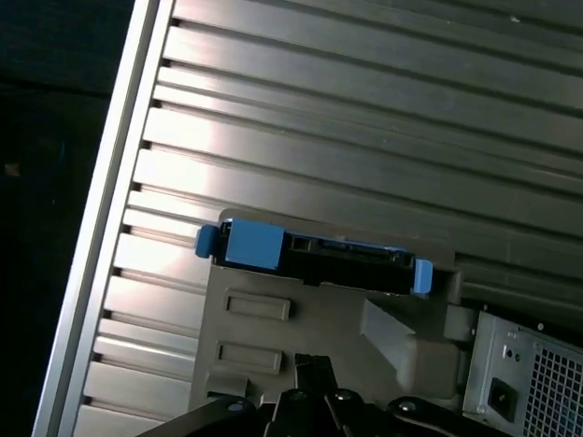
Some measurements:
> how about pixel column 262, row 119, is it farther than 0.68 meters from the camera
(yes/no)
No.
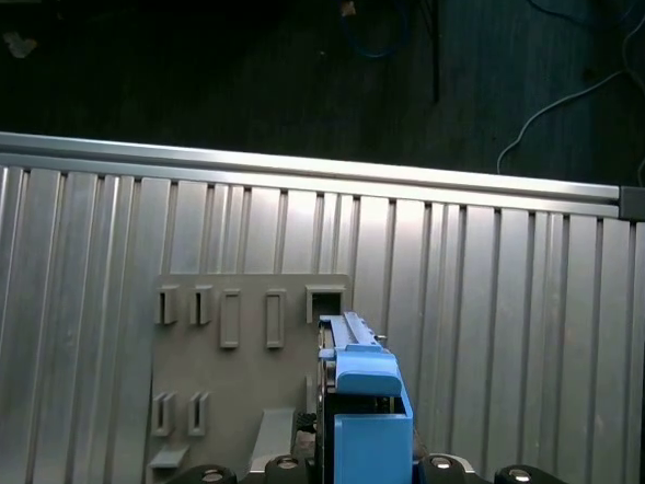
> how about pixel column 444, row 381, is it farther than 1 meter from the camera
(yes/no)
No.
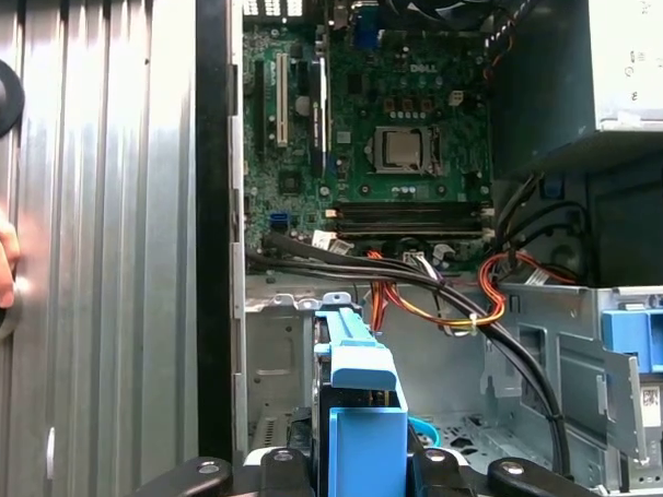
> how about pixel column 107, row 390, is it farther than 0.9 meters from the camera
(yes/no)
No.
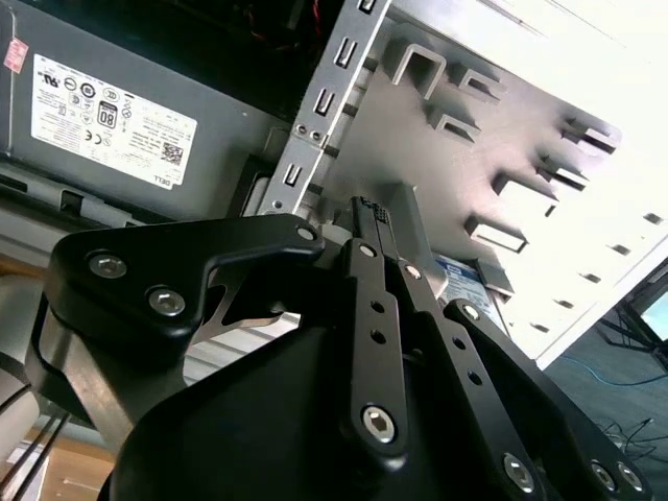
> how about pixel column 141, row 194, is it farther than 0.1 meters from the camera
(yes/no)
Yes.
